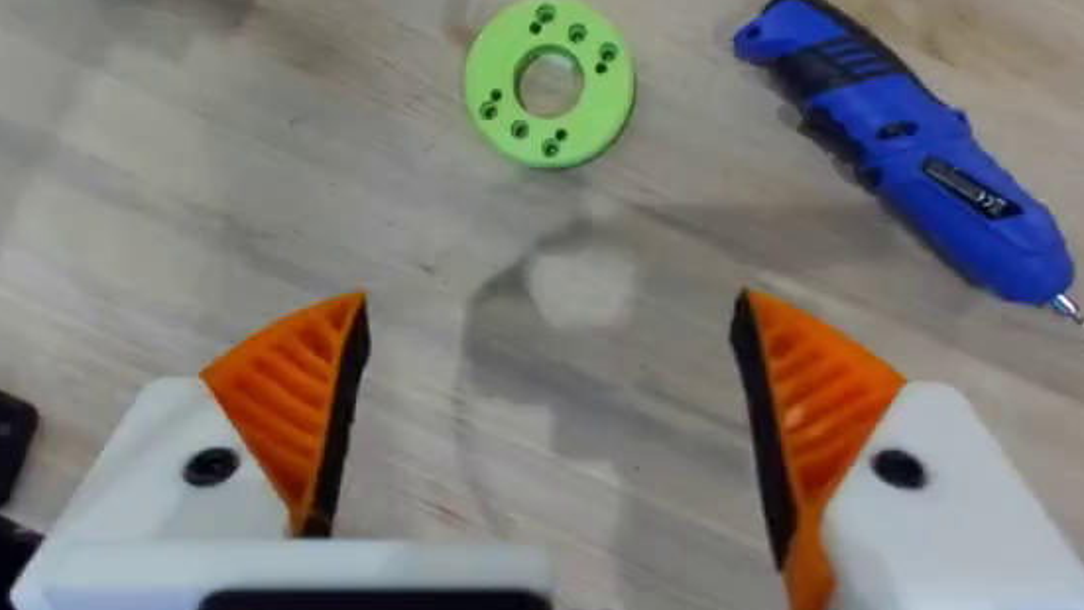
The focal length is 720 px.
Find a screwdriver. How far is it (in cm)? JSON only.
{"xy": [913, 142], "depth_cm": 34.2}
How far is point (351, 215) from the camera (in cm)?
40.6
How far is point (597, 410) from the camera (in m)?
0.41
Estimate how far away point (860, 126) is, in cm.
34.6
